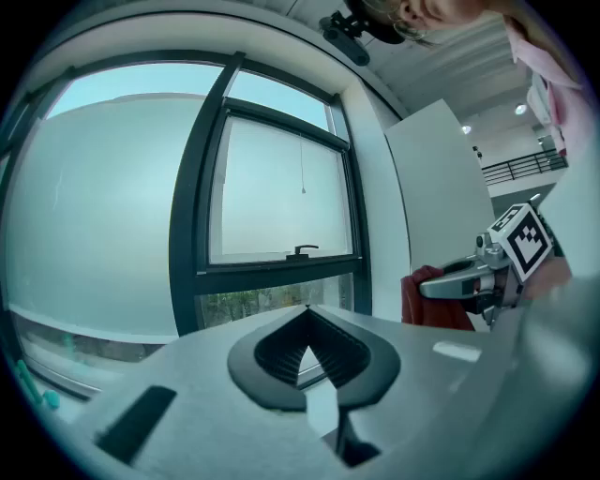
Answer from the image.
closer one (pixel column 401, row 145, pixel column 310, row 337) = pixel column 310, row 337
closest between pixel column 236, row 187 and pixel column 352, row 162 = pixel column 236, row 187
nearer item, pixel column 319, row 145 vs pixel column 296, row 198 = pixel column 296, row 198
depth at pixel column 198, row 123 = 44.7 centimeters
spatial distance pixel column 198, row 123 to pixel column 310, row 337 = 84.1 centimeters
